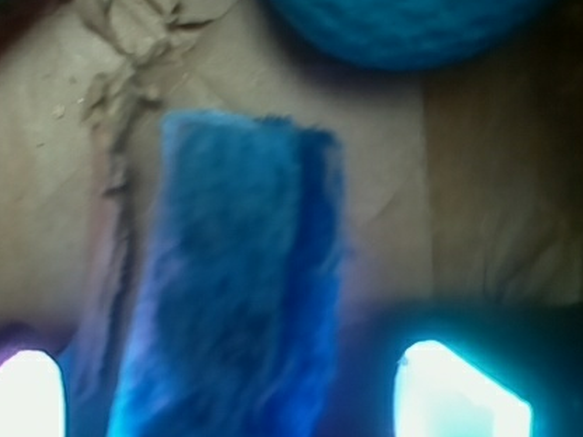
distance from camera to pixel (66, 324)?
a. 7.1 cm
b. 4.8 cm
a. 7.1 cm
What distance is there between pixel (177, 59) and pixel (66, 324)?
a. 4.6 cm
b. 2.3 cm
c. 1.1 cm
a. 4.6 cm
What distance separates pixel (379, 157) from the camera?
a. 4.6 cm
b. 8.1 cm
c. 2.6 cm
b. 8.1 cm
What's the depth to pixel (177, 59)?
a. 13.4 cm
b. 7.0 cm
b. 7.0 cm
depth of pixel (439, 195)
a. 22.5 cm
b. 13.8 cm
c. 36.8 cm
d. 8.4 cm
d. 8.4 cm
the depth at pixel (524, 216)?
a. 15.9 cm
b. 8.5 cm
b. 8.5 cm
